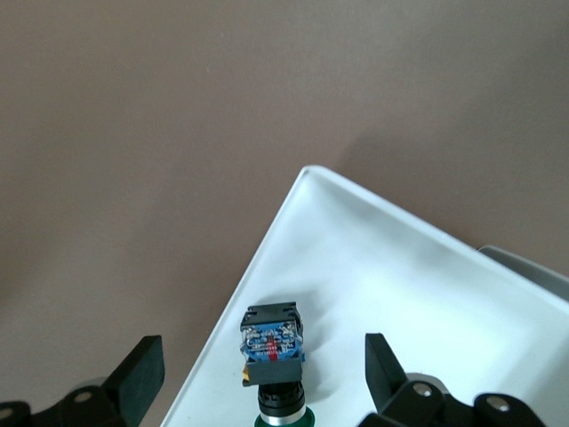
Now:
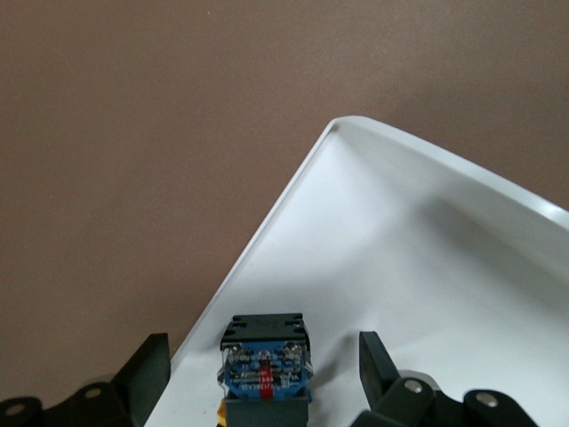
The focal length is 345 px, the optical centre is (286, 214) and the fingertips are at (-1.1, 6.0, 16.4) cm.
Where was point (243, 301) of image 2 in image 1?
[254, 295]
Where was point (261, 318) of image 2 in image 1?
[267, 308]
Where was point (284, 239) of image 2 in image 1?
[279, 251]
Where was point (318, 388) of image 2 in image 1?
[310, 352]
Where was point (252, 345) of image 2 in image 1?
[261, 326]
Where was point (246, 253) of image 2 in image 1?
[253, 262]
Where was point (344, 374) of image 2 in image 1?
[328, 342]
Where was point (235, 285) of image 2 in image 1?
[248, 284]
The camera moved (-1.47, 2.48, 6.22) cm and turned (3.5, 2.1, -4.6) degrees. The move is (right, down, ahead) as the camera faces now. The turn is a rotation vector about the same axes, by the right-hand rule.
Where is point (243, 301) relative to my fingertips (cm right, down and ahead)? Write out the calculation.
Match in image 1: (254, 295)
Lens distortion: small
Without the rotation = (254, 295) rotated by (-3.5, -2.1, 4.6) degrees = (233, 315)
Shift in y = 315 - 301 = 14 px
Pixels from centre = 315 - 214 = 101 px
Depth = (focal length * move down - pixels from centre * move ahead) / shift = (345 * 2.48 - 101 * 6.22) / 14 = (855.6 - 628.22) / 14 = 227.38 / 14 = 16.2 cm
Right of the camera = (x - centre x) * depth / focal length = (243 - 286) * 16.2 / 345 = -2.0 cm
Down from the camera = (y - centre y) * depth / focal length = (301 - 214) * 16.2 / 345 = 4.1 cm
From the fingertips = (right, down, depth) - fingertips = (-2.0, 4.1, 16.2) - (-1.1, 6.0, 16.4) = (-0.9, -1.9, -0.2) cm
Between the fingers? no
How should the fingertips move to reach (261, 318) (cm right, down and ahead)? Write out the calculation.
Match in image 1: (267, 308)
Lens distortion: small
Without the rotation = (267, 308) rotated by (-3.5, -2.1, 4.6) degrees = (245, 329)
Shift in x = 245 - 261 = -16 px
Pixels from centre = 245 - 286 = -41 px
Depth = (focal length * move right - pixels from centre * move ahead) / shift = (345 * (-1.47) - (-41) * 6.22) / (-16) = (-507.15 - (-255.02)) / (-16) = -252.13 / (-16) = 15.8 cm
Right of the camera = (x - centre x) * depth / focal length = (261 - 286) * 15.8 / 345 = -1.1 cm
Down from the camera = (y - centre y) * depth / focal length = (318 - 214) * 15.8 / 345 = 4.8 cm
From the fingertips = (right, down, depth) - fingertips = (-1.1, 4.8, 15.8) - (-1.1, 6.0, 16.4) = (0.0, -1.2, -0.6) cm
Between the fingers? maybe
